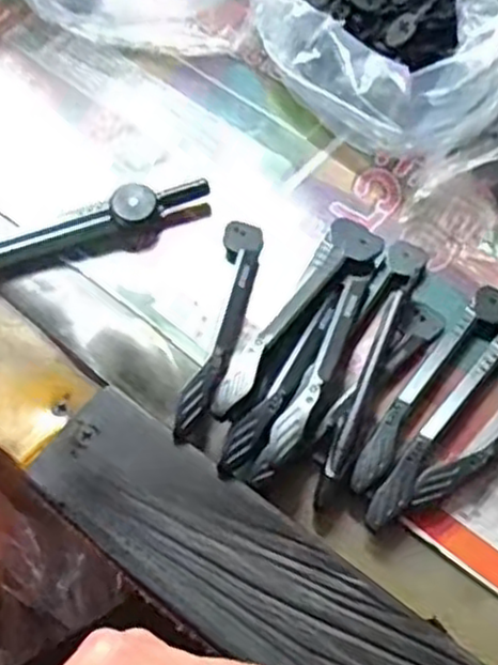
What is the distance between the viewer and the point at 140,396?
0.31 metres

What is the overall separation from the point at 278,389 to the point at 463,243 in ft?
0.36

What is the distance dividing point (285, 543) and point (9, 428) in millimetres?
119

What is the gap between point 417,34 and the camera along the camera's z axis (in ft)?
1.24

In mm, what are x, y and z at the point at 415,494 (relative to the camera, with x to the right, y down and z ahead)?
(60, 59, 276)

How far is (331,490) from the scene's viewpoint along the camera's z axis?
0.912ft

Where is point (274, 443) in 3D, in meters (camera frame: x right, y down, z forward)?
(0.009, 0.040, 0.276)

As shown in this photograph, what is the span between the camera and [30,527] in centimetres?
48.4

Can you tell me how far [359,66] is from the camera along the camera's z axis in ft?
1.20

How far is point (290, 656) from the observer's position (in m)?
0.25

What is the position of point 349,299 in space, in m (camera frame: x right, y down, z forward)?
(0.040, -0.012, 0.318)

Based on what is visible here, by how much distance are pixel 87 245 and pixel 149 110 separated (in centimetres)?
8.8

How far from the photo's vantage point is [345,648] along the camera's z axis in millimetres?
249

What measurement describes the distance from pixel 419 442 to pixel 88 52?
0.26 m

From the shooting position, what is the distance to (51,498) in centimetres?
28.6

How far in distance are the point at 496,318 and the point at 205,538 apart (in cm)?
14.5

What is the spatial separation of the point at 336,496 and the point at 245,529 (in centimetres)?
3.5

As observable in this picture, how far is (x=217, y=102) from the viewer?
1.308 ft
